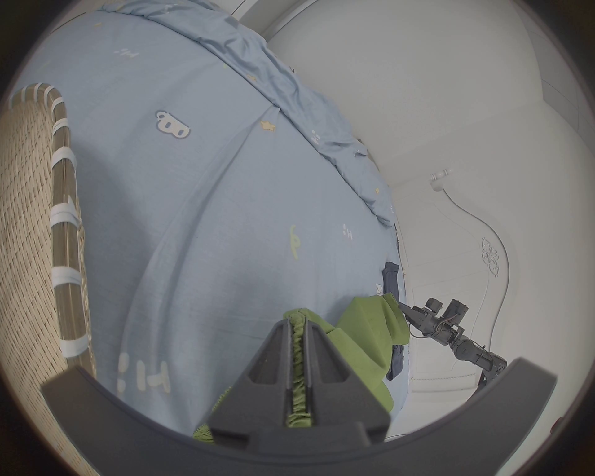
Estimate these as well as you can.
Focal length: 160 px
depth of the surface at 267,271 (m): 0.19
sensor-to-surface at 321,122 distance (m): 0.40
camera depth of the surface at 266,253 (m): 0.20
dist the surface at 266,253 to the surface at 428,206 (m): 1.23
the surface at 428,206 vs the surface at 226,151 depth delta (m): 0.74
